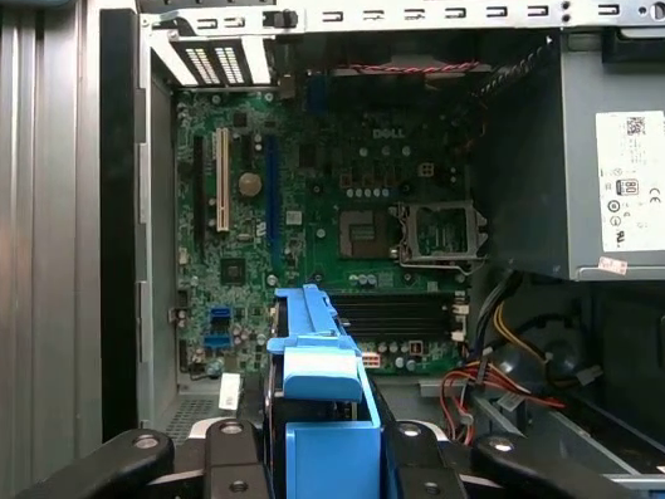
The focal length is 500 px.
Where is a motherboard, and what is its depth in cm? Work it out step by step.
Location: (328, 187)
Edge pixels: (179, 227), (482, 224)
Span in pixels = √((482 − 179)² + (227 − 224)²) = 303 px
Physical span ≈ 24.7 cm
Distance from the camera = focal length × physical span ÷ span in pixels = 500 × 24.7 ÷ 303 = 40.8 cm
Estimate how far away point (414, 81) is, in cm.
31.4
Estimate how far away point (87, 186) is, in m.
0.448
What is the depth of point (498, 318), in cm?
38.2
